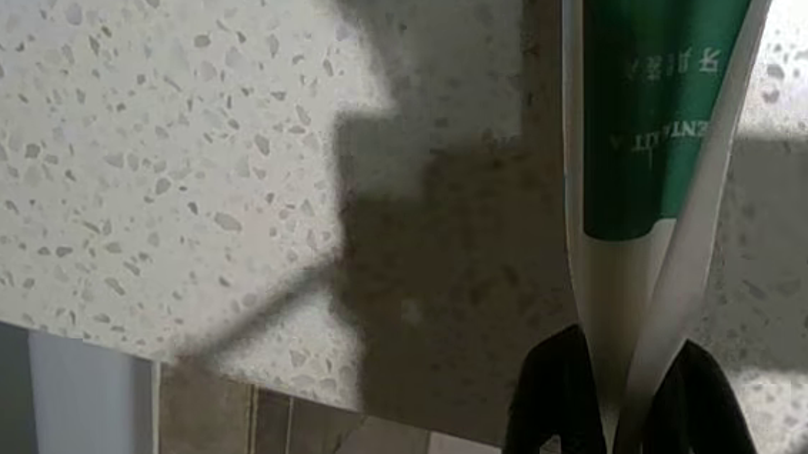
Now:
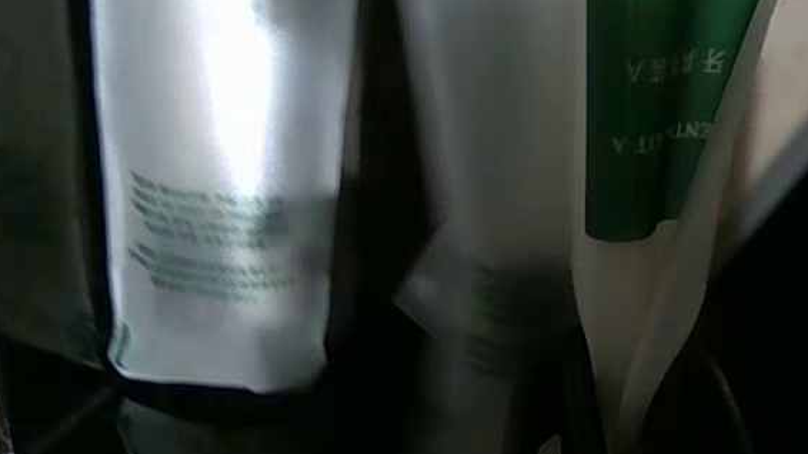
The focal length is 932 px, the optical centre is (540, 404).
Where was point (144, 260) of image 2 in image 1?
out of view
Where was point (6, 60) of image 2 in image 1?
out of view
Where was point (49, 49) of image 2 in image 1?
out of view
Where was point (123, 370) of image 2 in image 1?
out of view
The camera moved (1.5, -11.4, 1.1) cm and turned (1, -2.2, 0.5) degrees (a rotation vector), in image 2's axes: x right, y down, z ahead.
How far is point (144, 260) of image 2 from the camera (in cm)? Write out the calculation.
In image 1: out of view, so can't triangulate
Estimated depth: about 14.3 cm
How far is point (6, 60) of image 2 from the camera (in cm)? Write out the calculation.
In image 1: out of view, so can't triangulate
Estimated depth: about 12.6 cm
